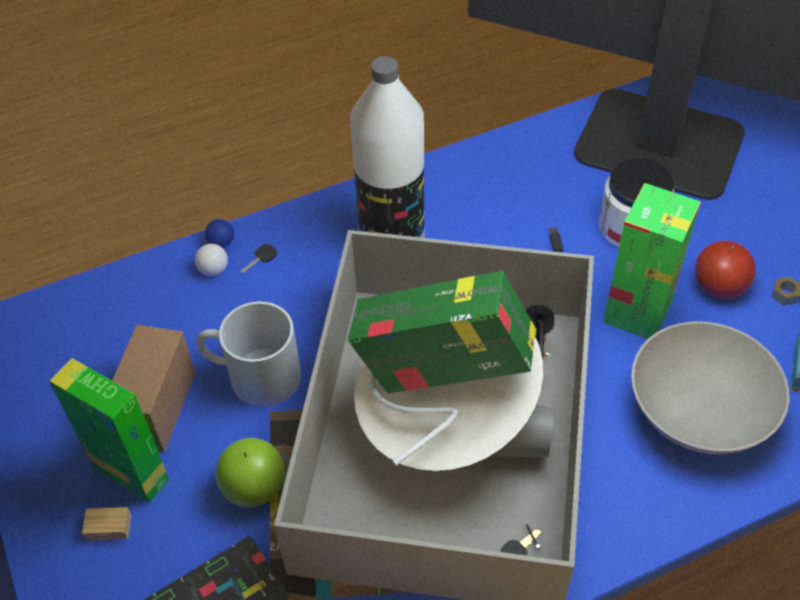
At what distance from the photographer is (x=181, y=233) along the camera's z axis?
257.5 centimetres

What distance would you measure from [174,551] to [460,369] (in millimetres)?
379

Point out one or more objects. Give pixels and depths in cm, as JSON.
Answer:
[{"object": "ball", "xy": [211, 260], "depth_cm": 140.0}, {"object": "mug", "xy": [257, 341], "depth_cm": 133.8}]

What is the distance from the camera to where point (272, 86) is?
113.94 inches

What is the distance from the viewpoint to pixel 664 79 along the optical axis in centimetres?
143.9

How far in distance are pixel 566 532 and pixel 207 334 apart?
475 mm

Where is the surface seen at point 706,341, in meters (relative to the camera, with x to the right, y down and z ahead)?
(0.375, 0.051, 1.306)

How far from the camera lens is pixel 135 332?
126.8cm

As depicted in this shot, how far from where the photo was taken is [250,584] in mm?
1151

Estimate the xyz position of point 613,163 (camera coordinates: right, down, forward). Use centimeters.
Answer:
(30.6, -19.5, 153.1)

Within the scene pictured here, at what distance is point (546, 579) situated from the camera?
107.4 cm

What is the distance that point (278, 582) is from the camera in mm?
1151

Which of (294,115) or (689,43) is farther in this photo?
(294,115)

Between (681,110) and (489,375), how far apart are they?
546mm

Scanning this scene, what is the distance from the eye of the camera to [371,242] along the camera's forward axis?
4.333ft

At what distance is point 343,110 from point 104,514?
1800 millimetres

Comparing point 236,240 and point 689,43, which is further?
point 236,240

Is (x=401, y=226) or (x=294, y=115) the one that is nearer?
(x=401, y=226)
